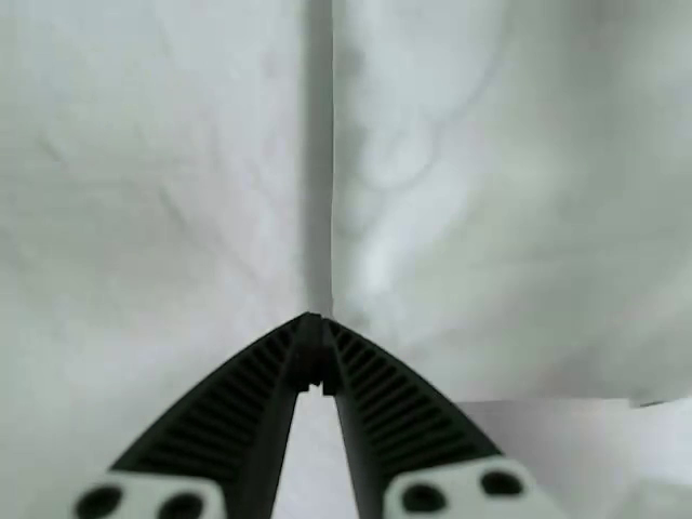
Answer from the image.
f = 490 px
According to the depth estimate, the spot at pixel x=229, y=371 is 11 centimetres from the camera.
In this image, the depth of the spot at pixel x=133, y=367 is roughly 18 centimetres.
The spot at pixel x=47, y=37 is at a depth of 17 centimetres.
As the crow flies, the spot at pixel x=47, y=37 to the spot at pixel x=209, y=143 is 6 centimetres.
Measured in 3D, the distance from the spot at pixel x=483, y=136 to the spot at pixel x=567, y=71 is 4 centimetres.
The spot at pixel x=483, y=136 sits 18 centimetres from the camera.
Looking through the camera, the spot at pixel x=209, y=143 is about 17 centimetres away.
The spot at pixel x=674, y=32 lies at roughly 18 centimetres from the camera.
